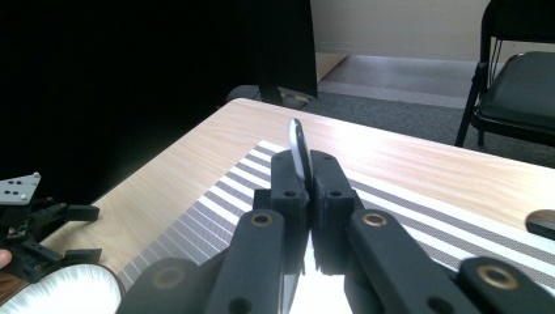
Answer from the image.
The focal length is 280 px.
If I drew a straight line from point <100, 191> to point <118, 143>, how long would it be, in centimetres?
The direct distance between point <100, 191> and point <118, 143> works out to 23.5 centimetres.

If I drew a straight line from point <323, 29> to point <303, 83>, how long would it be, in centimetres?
The direct distance between point <323, 29> and point <303, 83> works out to 37.7 centimetres.

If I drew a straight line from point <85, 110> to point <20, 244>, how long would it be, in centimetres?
The direct distance between point <85, 110> and point <20, 244> works out to 92.9 centimetres.

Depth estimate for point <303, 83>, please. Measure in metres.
The distance between the lens and point <303, 83> is 1.517 metres.

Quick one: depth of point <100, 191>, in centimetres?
Looking through the camera, point <100, 191> is about 126.0 centimetres away.

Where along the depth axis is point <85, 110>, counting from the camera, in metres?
Along the camera's viewing axis, point <85, 110> is 1.097 metres out.

